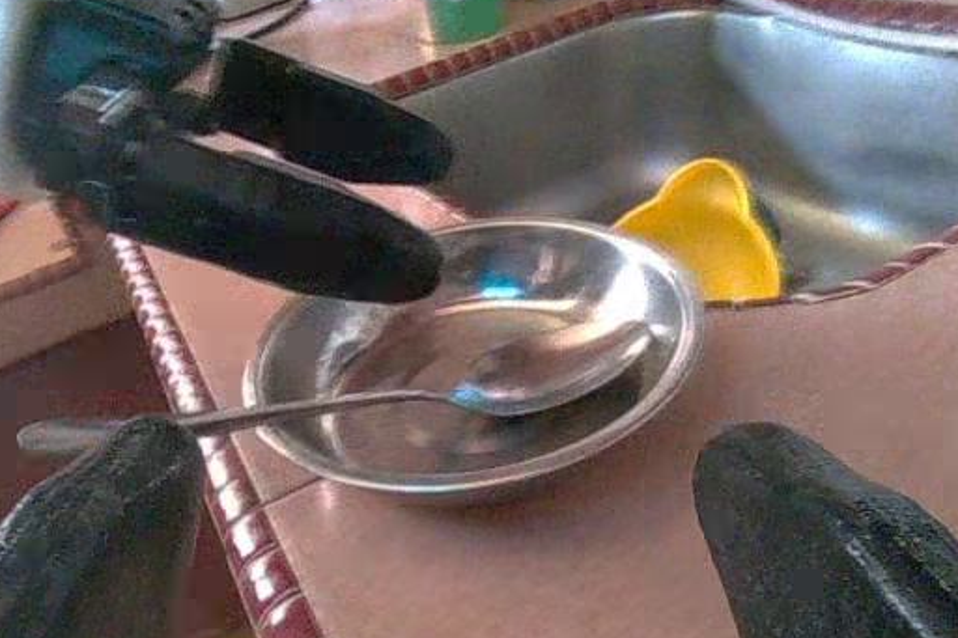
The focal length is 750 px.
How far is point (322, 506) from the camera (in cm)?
23.3
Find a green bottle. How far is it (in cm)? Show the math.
Location: (477, 4)
Endpoints: (428, 7), (499, 7)
Apparent span = 499 - 428 = 71 px
Actual span ≈ 5.6 cm
Depth = focal length * actual span / apparent span = 750 * 5.6 / 71 = 59.2 cm
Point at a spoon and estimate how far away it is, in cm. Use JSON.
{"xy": [540, 372], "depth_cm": 23.7}
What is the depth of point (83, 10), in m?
0.169
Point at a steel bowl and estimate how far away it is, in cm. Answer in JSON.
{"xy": [520, 278], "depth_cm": 28.8}
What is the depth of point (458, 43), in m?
0.604
